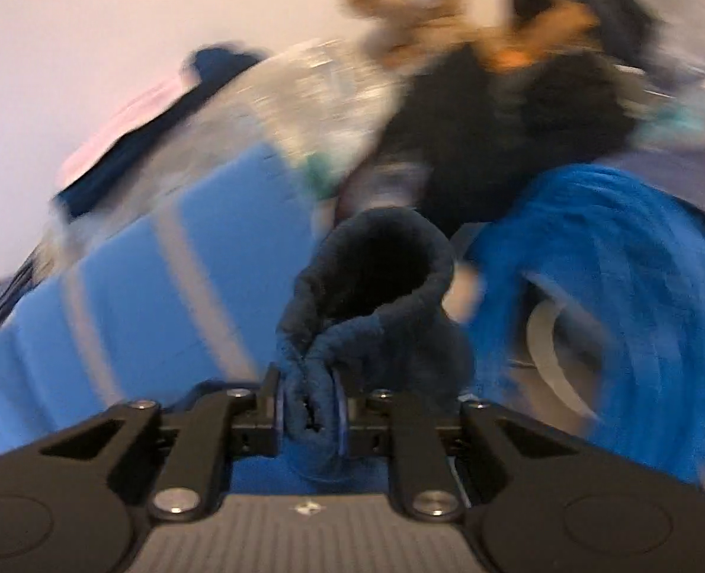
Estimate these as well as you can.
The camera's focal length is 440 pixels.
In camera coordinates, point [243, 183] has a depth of 55 centimetres.
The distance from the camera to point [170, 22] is 69 centimetres.
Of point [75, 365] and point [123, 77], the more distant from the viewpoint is point [123, 77].
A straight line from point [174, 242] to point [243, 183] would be 13 centimetres long.
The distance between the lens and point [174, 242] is 57 centimetres.
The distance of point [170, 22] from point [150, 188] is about 36 centimetres.
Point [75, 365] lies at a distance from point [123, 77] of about 57 centimetres.
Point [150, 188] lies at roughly 65 centimetres from the camera.
